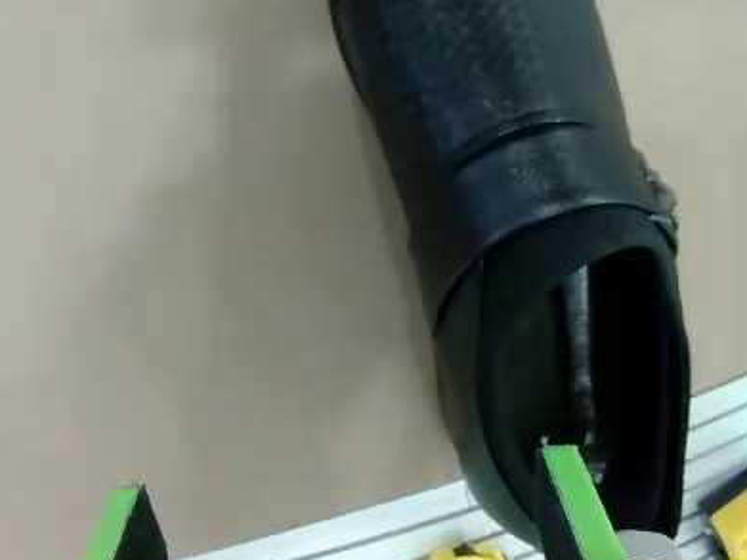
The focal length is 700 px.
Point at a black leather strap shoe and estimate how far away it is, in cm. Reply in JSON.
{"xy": [469, 31], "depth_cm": 17.1}
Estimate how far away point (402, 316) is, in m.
0.256
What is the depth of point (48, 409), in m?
0.244
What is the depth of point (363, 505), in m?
0.279
